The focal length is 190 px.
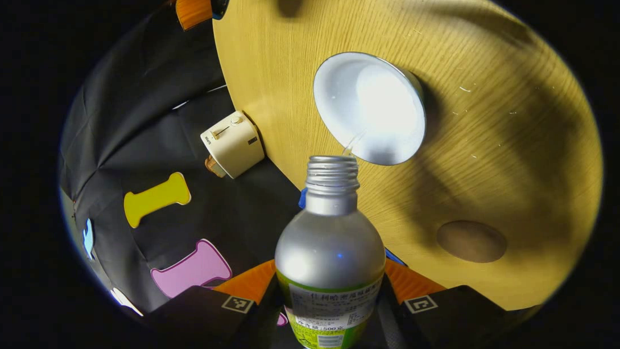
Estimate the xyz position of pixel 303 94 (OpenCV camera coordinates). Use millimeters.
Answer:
(-12, -119, 221)

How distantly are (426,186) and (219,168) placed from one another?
0.548m

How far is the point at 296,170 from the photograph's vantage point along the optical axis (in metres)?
0.470

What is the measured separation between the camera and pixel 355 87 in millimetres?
111

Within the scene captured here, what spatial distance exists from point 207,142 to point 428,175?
0.512 metres

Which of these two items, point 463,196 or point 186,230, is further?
point 186,230

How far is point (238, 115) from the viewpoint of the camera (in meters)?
0.489

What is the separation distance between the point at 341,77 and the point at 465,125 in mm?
94

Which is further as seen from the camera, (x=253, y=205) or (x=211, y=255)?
(x=253, y=205)

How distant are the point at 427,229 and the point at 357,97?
208mm

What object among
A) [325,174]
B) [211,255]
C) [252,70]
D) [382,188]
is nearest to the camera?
[325,174]

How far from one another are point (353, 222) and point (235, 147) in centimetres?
47.1

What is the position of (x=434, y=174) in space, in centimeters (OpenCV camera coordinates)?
(11.3, 0.0, 14.1)

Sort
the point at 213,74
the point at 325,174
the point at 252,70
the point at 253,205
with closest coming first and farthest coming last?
the point at 325,174 → the point at 252,70 → the point at 253,205 → the point at 213,74

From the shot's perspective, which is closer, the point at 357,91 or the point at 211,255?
the point at 357,91

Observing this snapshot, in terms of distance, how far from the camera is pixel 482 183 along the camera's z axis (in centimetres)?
9.8

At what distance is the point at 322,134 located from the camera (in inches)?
10.12

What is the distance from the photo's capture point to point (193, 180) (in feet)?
1.747

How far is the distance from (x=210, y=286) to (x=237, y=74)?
0.590 meters

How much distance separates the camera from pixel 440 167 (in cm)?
13.0

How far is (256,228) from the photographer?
18.62 inches

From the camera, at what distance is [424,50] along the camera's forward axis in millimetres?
72

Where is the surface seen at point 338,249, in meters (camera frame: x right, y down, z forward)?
(0.012, 0.037, 0.074)
